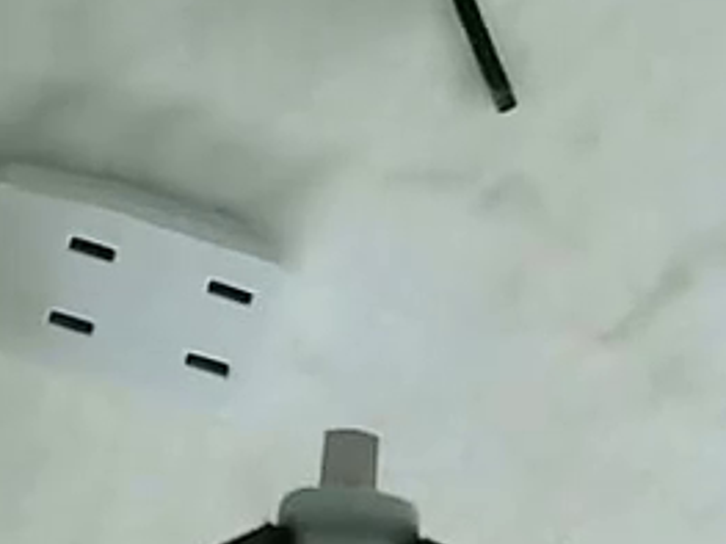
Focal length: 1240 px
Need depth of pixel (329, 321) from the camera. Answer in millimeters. Approximately 215 mm.
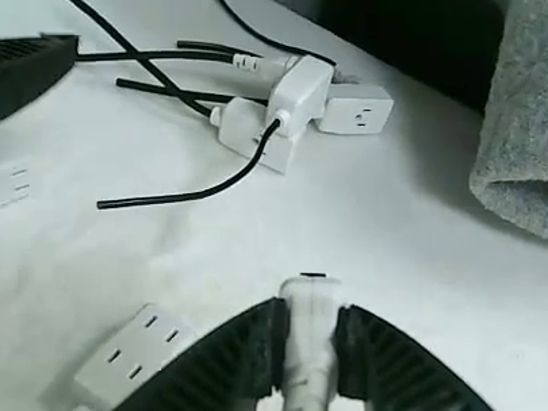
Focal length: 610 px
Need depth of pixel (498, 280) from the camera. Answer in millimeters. Approximately 350 mm.
